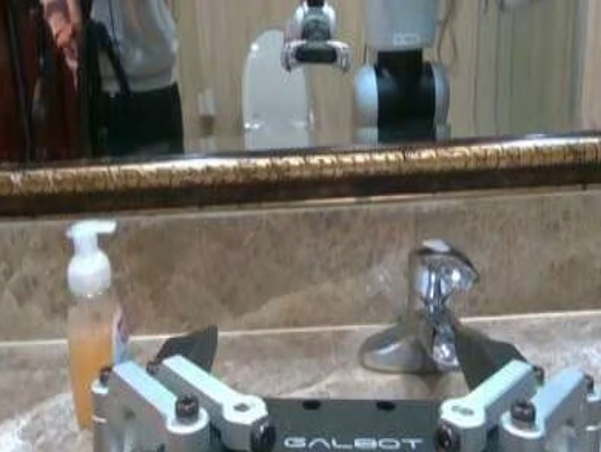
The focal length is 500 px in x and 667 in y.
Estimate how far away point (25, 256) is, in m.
0.503
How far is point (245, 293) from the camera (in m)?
0.514
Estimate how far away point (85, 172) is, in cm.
48.2
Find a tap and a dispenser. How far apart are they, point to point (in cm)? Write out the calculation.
Tap: at (429, 312), depth ≈ 42.6 cm
Dispenser: at (93, 318), depth ≈ 41.8 cm
Difference across the image ≈ 28.3 cm
Depth difference = 42.6 − 41.8 = 0.8 cm
Distance = √(difference across the image² + depth difference²) = √(28.3² + 0.8²) = 28.3 cm
